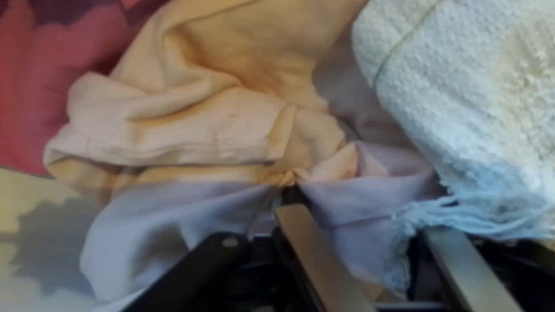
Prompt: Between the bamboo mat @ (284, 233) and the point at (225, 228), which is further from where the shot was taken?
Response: There isn't a bamboo mat in this view.

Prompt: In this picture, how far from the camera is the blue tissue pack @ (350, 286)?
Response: I don't see any blue tissue pack in this image.

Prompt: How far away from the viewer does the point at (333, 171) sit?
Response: I'd say 140 millimeters.

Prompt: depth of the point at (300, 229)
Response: Roughly 123 millimeters from the viewpoint.

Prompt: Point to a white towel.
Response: (494, 63)

